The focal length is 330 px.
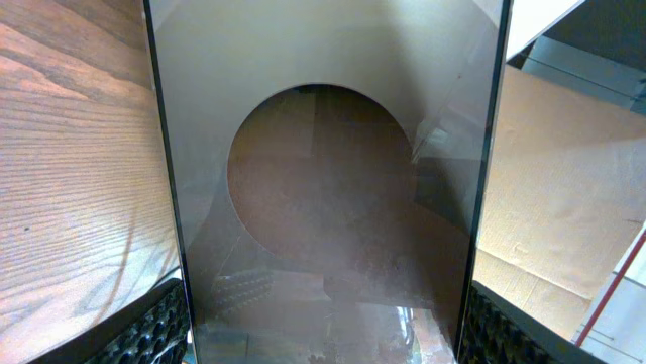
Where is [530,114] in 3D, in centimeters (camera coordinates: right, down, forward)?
(46.2, -15.2, 73.5)

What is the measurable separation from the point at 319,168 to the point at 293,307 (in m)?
0.041

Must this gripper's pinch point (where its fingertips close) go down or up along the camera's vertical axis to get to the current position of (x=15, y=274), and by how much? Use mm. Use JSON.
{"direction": "down", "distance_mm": 34}

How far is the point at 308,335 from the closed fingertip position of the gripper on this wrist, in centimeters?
1.2

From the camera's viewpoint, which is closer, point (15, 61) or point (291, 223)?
point (291, 223)

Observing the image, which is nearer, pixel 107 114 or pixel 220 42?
pixel 220 42

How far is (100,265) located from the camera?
323mm

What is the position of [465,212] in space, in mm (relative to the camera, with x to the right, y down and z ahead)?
(36, 8, 83)

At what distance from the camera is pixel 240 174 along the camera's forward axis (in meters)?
0.083

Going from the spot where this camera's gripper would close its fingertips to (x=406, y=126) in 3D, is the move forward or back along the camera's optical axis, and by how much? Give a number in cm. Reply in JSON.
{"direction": "back", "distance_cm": 1.7}

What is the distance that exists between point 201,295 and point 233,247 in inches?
0.72

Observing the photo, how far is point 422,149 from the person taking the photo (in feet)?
0.261

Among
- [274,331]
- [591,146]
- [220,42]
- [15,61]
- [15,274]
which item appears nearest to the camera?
[220,42]

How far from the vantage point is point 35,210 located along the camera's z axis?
23.0 centimetres

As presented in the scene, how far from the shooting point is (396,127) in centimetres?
7.8

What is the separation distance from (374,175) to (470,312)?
0.048 m

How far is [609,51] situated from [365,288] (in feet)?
2.932

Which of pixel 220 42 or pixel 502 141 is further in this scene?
pixel 502 141

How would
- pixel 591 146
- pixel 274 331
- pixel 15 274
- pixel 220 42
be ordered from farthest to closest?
pixel 591 146, pixel 15 274, pixel 274 331, pixel 220 42

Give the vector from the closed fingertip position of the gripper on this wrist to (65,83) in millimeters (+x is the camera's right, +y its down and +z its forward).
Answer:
(-167, -97, 113)

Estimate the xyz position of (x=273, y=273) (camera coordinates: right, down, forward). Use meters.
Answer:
(-0.014, 0.025, 0.090)

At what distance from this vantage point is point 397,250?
0.281 feet

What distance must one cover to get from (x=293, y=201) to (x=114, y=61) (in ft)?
0.750

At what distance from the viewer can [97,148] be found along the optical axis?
25.6 centimetres

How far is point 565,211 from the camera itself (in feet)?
2.384

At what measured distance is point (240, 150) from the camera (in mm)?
81

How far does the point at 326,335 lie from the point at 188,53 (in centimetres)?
8.3
